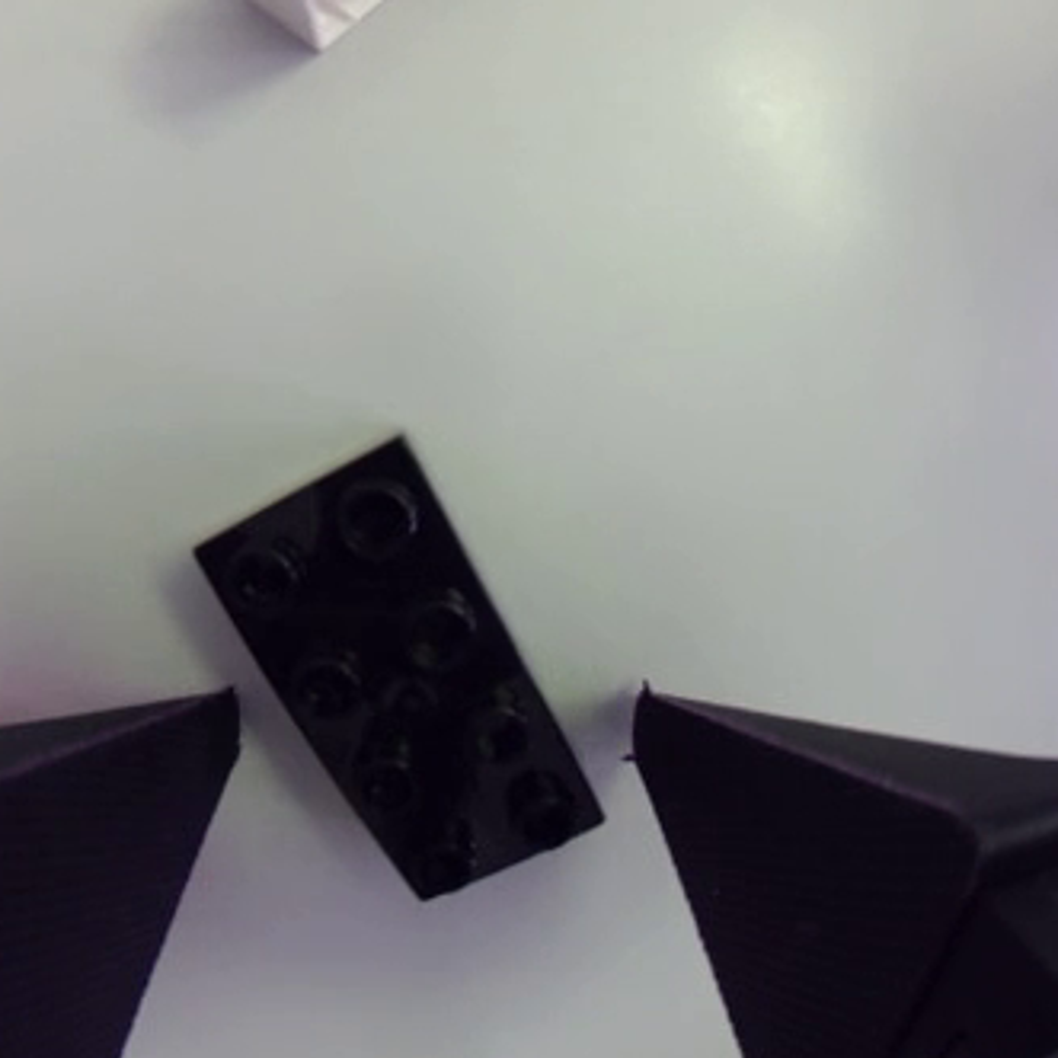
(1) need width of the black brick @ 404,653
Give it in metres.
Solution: About 0.035 metres
